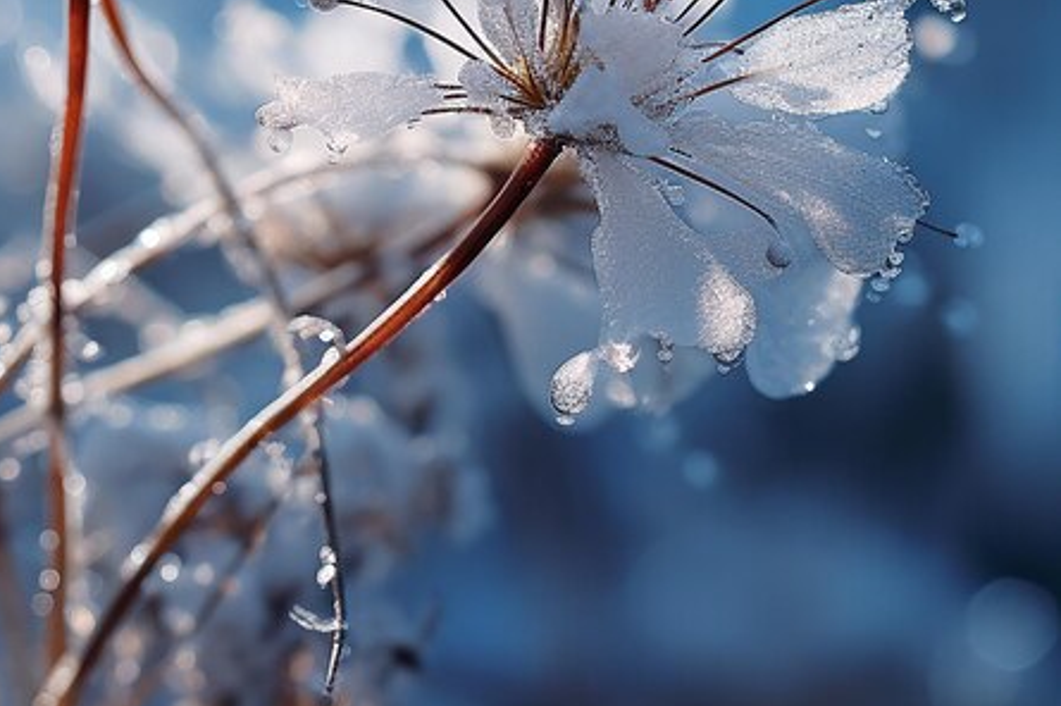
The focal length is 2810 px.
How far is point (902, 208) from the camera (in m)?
0.112
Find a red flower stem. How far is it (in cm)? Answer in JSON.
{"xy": [280, 413], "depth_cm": 11.6}
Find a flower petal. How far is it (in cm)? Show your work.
Location: (809, 184)
Opposite edges: (678, 125), (909, 230)
Apparent span = √((909 - 678)² + (230 - 125)²) = 254 px
Actual span ≈ 1.0 cm
Depth = focal length · actual span / apparent span = 2810 · 1.0 / 254 = 11.1 cm
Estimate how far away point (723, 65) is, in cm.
12.0
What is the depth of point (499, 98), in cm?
11.7
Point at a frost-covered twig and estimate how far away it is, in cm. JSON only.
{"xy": [263, 282], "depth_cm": 13.6}
